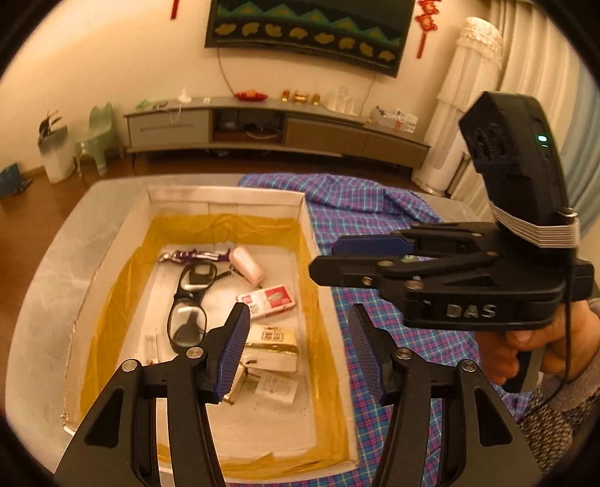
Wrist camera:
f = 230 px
Question: For this image, determine the depth of the red-and-white staple box.
Answer: The red-and-white staple box sits about 29.5 cm away.

Question: What is the depth value of the point at <212, 132>?
Answer: Looks like 128.6 cm.

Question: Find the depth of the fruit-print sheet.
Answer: I don't see any fruit-print sheet in this image.

